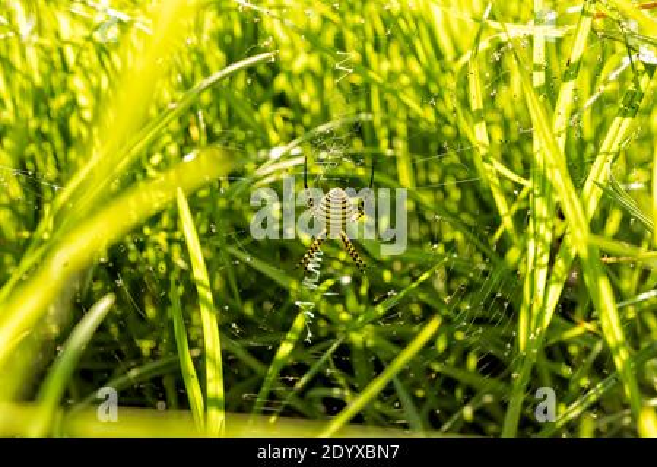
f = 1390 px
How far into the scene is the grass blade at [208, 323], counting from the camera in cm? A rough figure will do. about 47 cm
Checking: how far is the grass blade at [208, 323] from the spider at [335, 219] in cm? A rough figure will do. about 7 cm
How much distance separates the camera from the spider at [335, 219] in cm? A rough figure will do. about 51 cm
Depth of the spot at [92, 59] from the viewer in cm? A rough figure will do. about 54 cm
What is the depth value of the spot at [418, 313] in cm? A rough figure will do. about 52 cm
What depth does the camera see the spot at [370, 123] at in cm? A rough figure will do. about 52 cm
